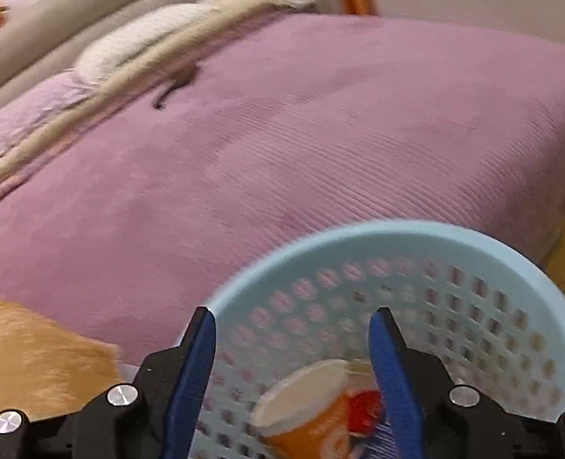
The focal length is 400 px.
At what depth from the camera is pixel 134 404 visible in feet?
0.244

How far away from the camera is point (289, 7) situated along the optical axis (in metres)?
1.649

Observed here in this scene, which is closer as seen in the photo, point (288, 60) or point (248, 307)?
point (248, 307)

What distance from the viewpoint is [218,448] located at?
0.849ft

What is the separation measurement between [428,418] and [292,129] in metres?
0.774

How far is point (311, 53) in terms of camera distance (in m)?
1.123

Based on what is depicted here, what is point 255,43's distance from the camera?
4.689 feet

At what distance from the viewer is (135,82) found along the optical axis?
1431mm

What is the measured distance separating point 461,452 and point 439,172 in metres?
0.559

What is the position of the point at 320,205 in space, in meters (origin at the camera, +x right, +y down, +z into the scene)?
(0.057, -0.037, 0.603)

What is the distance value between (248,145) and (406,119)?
32.4 centimetres

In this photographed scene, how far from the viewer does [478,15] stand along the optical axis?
4.835ft

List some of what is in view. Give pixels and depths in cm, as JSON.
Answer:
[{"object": "orange paper cup", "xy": [313, 422], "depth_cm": 31.0}, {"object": "pale blue perforated basket", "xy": [523, 283], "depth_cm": 21.3}]

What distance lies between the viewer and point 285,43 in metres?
1.301

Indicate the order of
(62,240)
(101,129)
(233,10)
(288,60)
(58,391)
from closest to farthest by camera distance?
(58,391), (62,240), (288,60), (101,129), (233,10)

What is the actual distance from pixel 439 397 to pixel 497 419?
0.015 meters

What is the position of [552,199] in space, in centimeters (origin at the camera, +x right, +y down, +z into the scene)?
(52.1, -5.6, 64.7)

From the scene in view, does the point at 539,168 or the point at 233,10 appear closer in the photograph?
the point at 539,168
